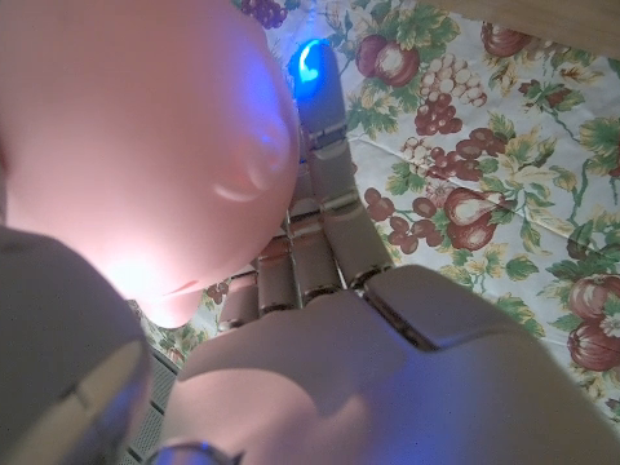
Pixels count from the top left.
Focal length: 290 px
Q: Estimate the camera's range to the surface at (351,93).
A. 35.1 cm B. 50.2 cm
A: B. 50.2 cm
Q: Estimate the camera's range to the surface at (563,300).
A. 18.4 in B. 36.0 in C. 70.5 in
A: A. 18.4 in
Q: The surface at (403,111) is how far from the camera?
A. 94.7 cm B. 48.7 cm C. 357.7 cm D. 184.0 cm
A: B. 48.7 cm
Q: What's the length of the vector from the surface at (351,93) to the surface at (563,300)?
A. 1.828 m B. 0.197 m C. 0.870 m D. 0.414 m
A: D. 0.414 m
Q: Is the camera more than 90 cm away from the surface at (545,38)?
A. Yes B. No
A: B. No
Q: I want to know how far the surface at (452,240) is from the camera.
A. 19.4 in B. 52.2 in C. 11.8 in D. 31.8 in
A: A. 19.4 in
